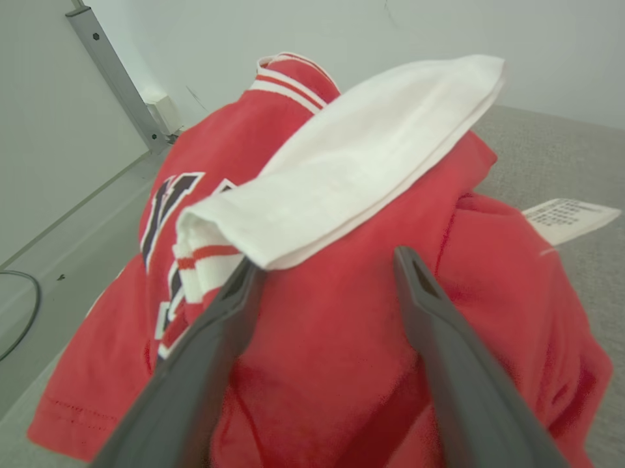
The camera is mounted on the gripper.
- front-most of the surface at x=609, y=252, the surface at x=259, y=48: The surface at x=609, y=252.
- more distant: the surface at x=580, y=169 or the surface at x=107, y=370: The surface at x=580, y=169.
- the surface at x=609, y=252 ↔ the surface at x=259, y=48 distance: 54 cm.
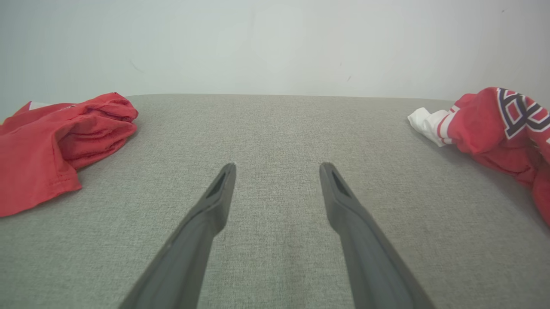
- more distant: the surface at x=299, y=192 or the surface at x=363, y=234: The surface at x=299, y=192.
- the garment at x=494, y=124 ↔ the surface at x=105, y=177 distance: 42 cm.
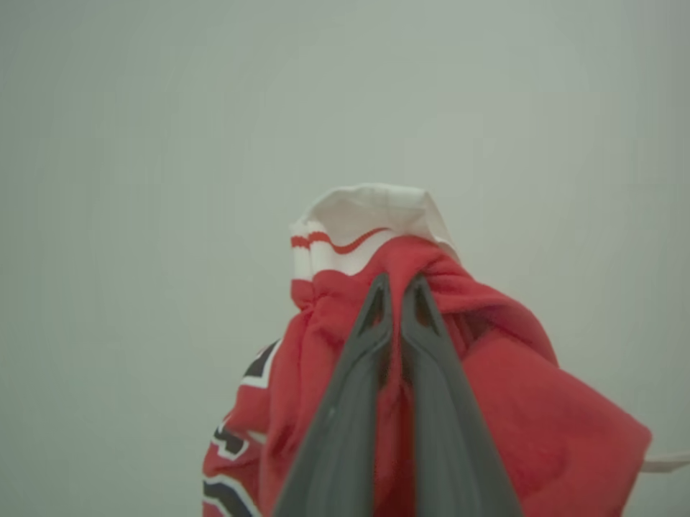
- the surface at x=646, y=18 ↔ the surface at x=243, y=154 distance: 60 cm.
